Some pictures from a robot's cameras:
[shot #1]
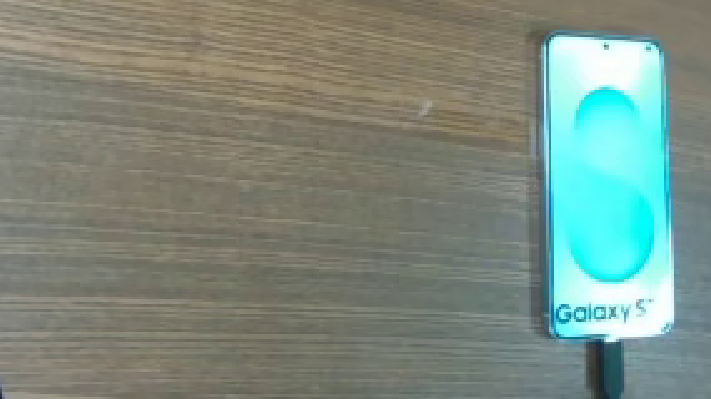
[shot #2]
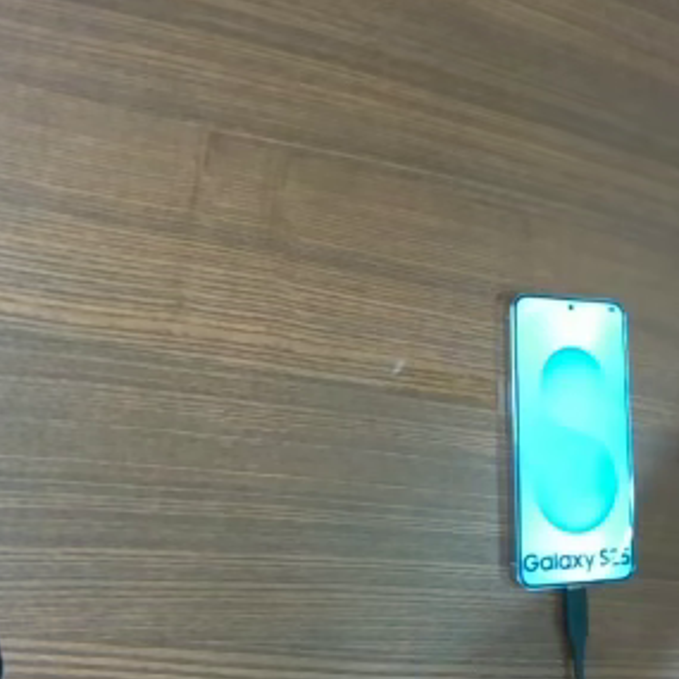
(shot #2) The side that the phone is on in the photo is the right.
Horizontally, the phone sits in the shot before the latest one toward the right.
